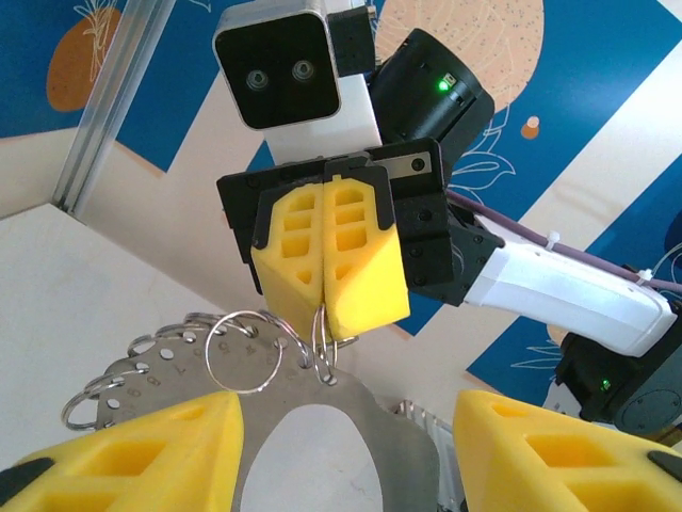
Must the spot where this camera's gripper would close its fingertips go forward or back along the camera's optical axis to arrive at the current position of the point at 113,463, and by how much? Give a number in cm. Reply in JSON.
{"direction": "back", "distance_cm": 2.3}

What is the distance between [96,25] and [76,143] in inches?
7.87

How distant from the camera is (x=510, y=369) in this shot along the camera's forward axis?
2.623ft

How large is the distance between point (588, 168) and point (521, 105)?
0.149 meters

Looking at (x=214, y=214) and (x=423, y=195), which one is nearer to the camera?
(x=423, y=195)

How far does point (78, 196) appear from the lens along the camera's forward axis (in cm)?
72.3

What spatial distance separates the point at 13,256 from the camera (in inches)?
21.70

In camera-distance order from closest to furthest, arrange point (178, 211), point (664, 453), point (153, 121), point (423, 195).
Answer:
point (664, 453)
point (423, 195)
point (153, 121)
point (178, 211)

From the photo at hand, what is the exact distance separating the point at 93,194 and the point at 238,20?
714 millimetres

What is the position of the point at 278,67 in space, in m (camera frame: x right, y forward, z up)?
(-0.024, 0.157, 0.070)

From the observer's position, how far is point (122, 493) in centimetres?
5.8

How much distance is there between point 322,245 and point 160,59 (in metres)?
0.650

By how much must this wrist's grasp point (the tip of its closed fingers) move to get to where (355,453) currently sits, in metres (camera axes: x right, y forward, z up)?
(0.019, 0.545, -0.269)

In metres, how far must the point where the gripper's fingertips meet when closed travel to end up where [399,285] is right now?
0.055

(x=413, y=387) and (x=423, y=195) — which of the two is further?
(x=413, y=387)

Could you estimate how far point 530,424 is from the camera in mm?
73

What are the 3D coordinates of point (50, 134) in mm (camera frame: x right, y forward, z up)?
(-426, 607, 176)

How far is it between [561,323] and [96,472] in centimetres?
34.1

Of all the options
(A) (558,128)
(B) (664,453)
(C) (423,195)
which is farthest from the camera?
(A) (558,128)

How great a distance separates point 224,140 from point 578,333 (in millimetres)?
574

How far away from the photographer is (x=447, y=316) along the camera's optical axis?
0.770m

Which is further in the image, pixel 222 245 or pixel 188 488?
pixel 222 245

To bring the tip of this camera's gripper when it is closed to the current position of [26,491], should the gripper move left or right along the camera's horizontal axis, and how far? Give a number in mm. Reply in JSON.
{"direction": "left", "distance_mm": 45}

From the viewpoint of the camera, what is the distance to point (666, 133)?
626 millimetres

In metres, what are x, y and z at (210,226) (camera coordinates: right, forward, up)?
(-0.232, 0.741, 0.051)

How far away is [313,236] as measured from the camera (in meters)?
0.143

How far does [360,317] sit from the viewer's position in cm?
12.9
